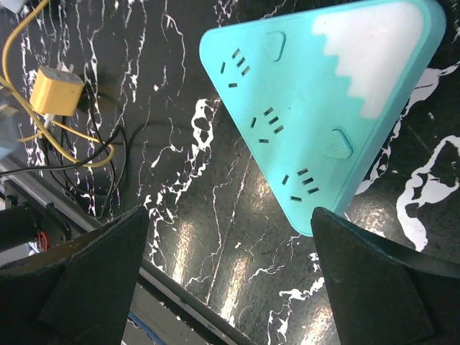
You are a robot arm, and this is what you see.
Question: Which direction and how far sideways to align the fingertips with the yellow block?
Answer: 18.6 cm left, approximately.

Question: how far is the yellow block in front of gripper along the direction its pointing
Answer: About 17.9 cm, forward only.

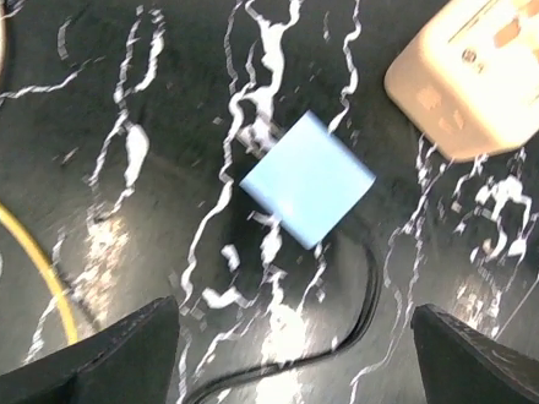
Question: Which direction and how far sideways to align the fingertips with the tan cube?
Answer: 7.7 cm right, approximately.

Question: how far is the tan cube in front of gripper along the direction its pointing
Answer: About 8.6 cm, forward only.

